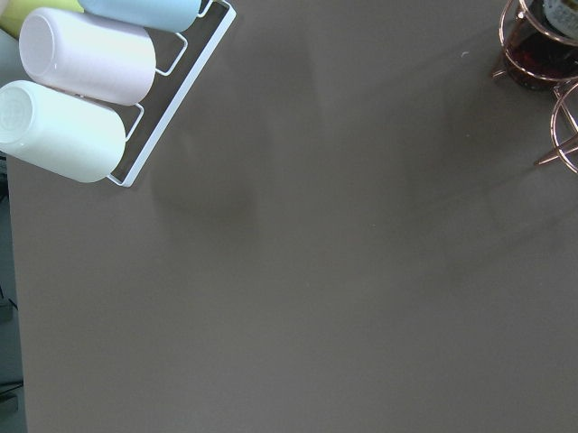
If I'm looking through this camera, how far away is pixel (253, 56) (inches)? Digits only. 17.4
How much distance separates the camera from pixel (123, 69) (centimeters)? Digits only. 35.2
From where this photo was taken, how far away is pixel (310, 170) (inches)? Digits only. 16.4
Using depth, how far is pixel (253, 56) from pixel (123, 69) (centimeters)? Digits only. 14.3
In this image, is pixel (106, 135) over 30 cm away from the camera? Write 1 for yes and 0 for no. 1
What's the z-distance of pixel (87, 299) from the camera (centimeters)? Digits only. 47.4
